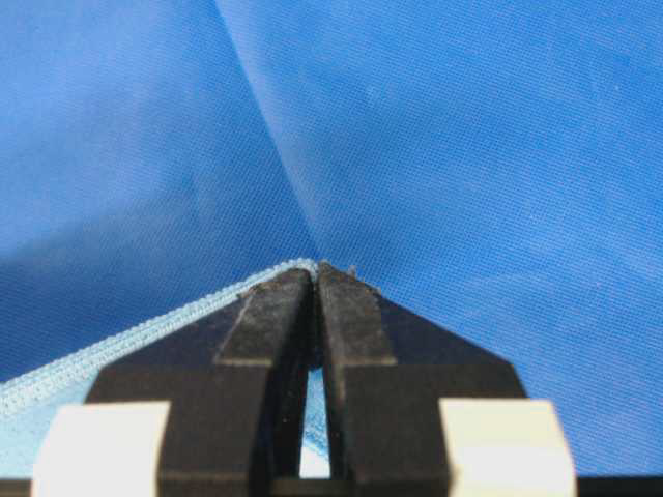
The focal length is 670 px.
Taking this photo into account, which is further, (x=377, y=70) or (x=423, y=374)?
(x=377, y=70)

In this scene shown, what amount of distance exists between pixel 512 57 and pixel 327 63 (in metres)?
0.07

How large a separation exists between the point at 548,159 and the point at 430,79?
2.03 inches

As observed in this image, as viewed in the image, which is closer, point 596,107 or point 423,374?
point 423,374

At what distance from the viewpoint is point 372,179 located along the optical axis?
0.772 feet

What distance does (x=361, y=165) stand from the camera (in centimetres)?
23.6

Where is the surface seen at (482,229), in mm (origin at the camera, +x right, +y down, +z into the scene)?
(54, -10, 237)

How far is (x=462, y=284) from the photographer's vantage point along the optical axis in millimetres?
233

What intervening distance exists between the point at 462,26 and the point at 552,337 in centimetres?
11.6

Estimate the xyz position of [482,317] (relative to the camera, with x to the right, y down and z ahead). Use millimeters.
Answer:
(53, 20, 231)

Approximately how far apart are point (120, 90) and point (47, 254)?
0.06 metres

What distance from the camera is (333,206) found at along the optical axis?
23.2cm

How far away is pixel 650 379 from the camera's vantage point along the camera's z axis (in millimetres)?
234

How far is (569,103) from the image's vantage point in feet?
0.81

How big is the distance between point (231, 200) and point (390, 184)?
2.18 inches

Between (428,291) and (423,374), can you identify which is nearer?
(423,374)

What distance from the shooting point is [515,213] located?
0.24 m

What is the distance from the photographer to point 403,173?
0.777 feet

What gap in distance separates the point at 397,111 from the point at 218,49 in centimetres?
6.6

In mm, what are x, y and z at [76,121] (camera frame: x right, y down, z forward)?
(-85, -46, 227)

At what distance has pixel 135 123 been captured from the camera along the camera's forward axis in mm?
229
